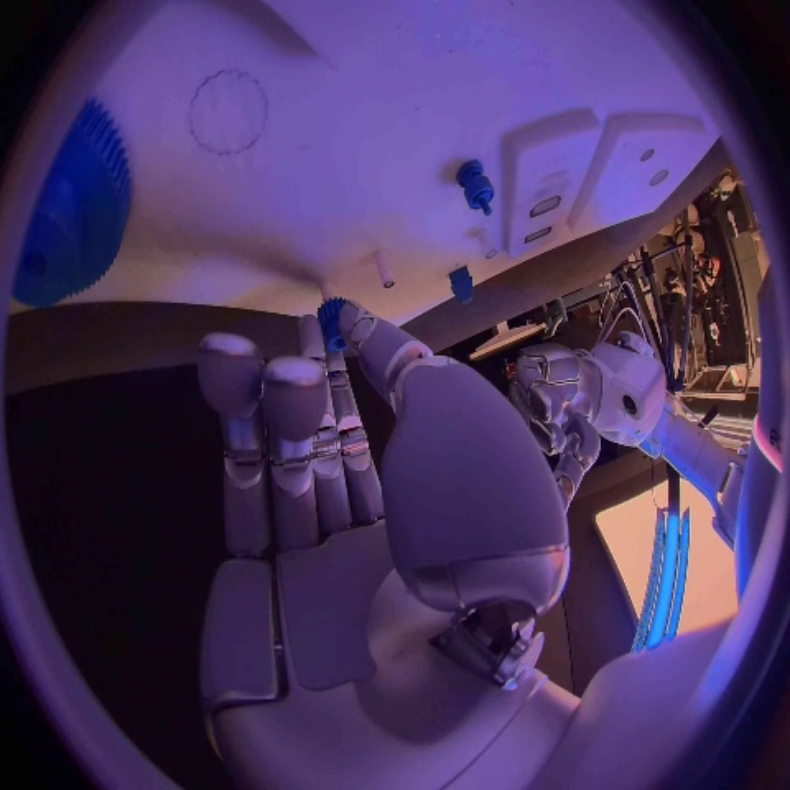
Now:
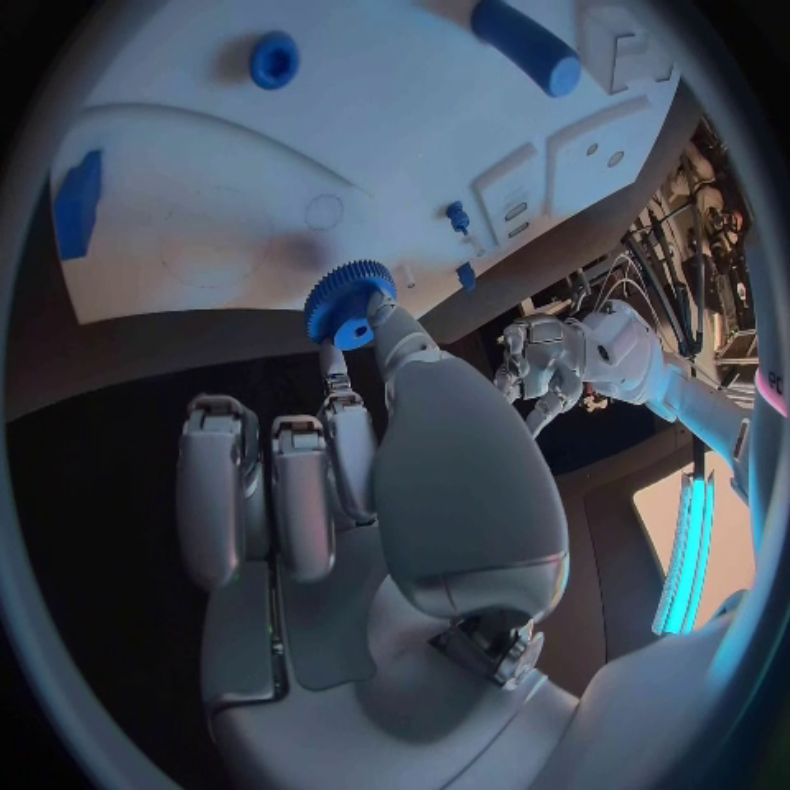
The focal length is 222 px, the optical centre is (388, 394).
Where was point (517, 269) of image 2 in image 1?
[514, 285]
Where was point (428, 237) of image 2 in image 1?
[425, 213]
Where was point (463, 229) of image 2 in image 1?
[484, 205]
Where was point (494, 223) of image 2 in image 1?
[516, 214]
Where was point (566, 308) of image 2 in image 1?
[540, 332]
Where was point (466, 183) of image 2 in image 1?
[499, 131]
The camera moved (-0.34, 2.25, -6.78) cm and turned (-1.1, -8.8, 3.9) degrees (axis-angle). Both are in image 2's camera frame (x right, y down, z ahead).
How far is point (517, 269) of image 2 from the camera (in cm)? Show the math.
Same point in image 1: (514, 285)
Lens distortion: too large to triangulate
Depth by eye: about 31.1 cm
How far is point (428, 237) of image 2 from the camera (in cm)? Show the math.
Same point in image 1: (425, 213)
Lens distortion: too large to triangulate
Depth by eye: about 16.8 cm
